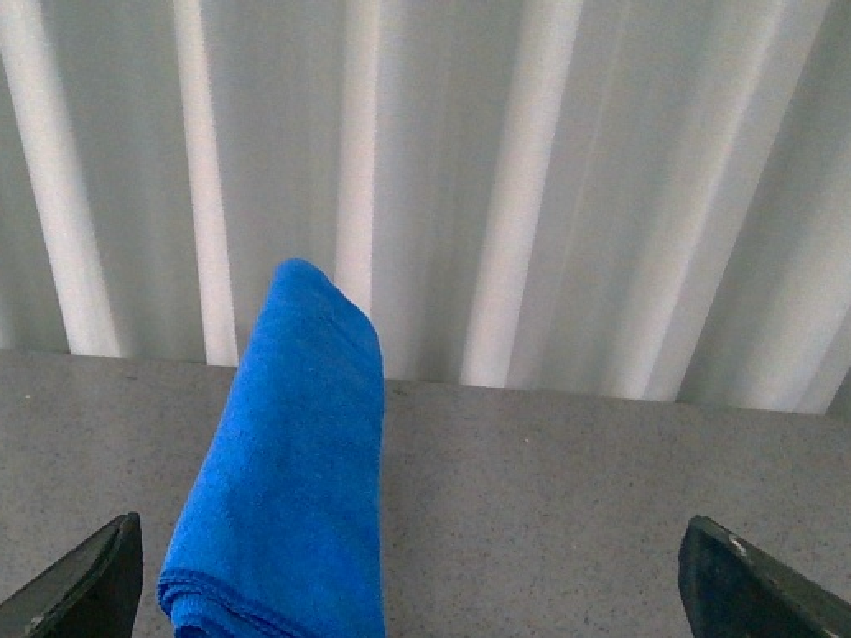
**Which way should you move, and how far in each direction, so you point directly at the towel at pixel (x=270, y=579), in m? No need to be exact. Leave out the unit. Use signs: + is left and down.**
(0.04, 0.13)

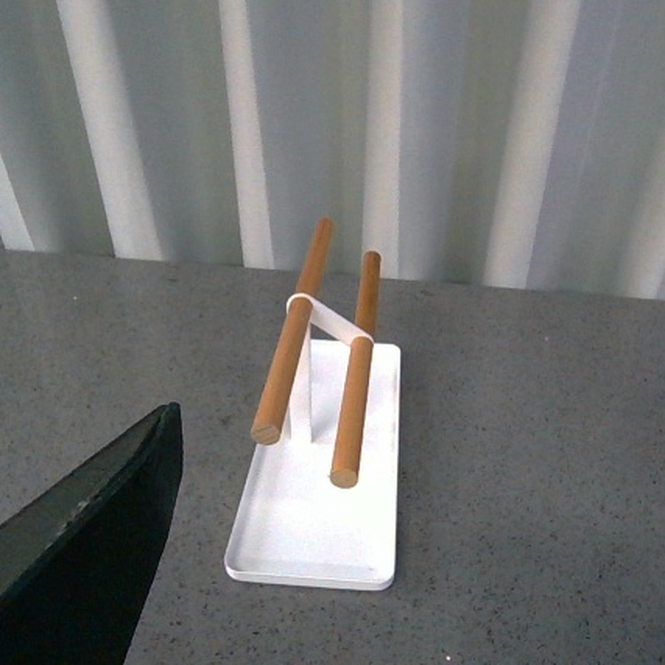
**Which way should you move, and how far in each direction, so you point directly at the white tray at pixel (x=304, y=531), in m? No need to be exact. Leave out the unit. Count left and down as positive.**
(0.06, 0.27)

